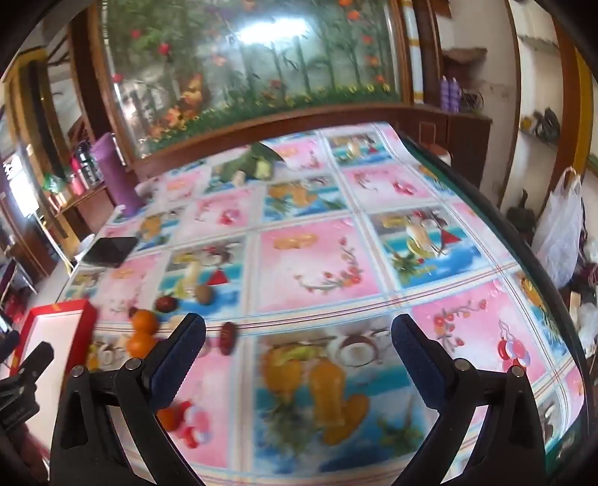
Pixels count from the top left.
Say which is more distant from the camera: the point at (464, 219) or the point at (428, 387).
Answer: My answer is the point at (464, 219).
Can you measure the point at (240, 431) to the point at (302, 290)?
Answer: Just about 146mm.
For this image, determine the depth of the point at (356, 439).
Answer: I'd say 117mm.
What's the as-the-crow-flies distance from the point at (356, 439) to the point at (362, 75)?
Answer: Just about 1483mm.
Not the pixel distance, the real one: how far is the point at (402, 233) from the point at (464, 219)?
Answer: It's about 110mm.
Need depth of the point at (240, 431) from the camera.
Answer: That's 132mm.
